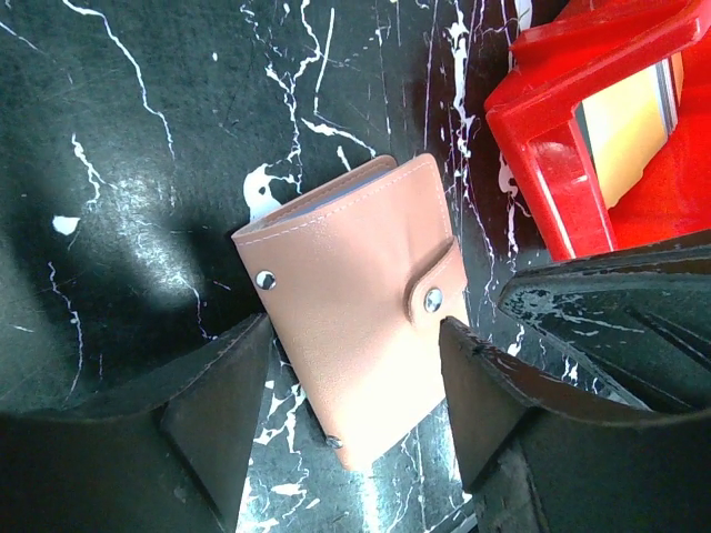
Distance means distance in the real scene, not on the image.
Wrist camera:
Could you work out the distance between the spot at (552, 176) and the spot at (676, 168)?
Approximately 11cm.
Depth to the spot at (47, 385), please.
Approximately 12cm.
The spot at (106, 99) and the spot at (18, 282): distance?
That's roughly 5cm.
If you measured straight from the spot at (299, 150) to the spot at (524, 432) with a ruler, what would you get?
Just about 11cm.
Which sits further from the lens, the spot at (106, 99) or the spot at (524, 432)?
The spot at (106, 99), by depth.
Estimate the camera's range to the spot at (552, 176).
About 17cm.
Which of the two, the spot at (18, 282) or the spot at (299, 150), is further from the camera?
The spot at (299, 150) lies farther out.
